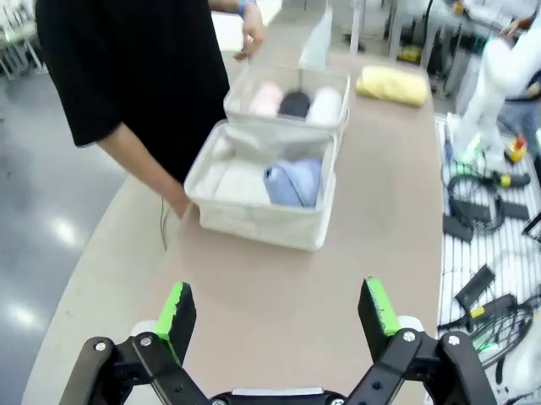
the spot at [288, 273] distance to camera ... 0.61 m.
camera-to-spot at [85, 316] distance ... 1.44 m.
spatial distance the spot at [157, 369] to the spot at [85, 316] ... 1.77 m.
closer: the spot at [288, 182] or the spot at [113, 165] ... The spot at [288, 182].
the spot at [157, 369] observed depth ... 0.09 m.
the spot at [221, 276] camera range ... 0.61 m.
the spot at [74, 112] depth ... 0.50 m.
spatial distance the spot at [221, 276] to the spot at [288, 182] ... 0.24 m.
